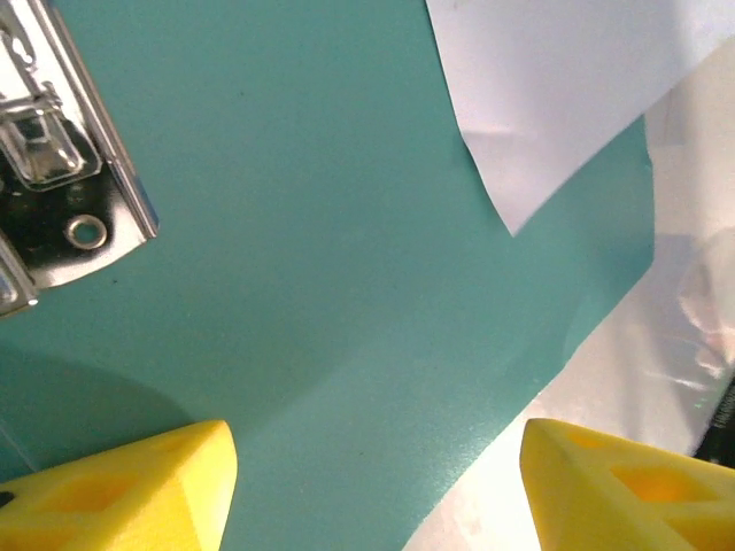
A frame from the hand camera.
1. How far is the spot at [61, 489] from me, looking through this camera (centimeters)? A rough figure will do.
7 centimeters.
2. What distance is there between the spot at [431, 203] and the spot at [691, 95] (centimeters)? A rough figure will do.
19 centimeters.
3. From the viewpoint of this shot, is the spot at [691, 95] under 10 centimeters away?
No.
